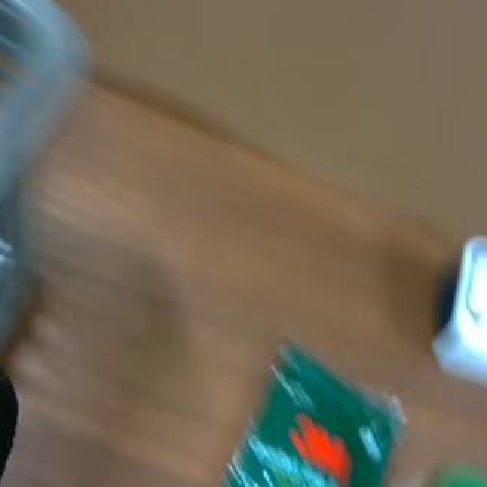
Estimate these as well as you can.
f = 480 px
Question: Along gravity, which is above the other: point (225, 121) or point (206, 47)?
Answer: point (206, 47)

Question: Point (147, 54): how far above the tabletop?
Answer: 8.2 cm

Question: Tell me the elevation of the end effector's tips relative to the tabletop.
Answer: 37.5 cm

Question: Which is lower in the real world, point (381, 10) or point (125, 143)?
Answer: point (125, 143)

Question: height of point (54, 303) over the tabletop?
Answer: 0.0 cm

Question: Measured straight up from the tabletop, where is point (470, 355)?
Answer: 3.7 cm

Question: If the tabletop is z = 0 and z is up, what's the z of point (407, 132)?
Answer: 13.4 cm

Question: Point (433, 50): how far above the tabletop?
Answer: 23.4 cm

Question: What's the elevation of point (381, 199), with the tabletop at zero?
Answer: 1.9 cm

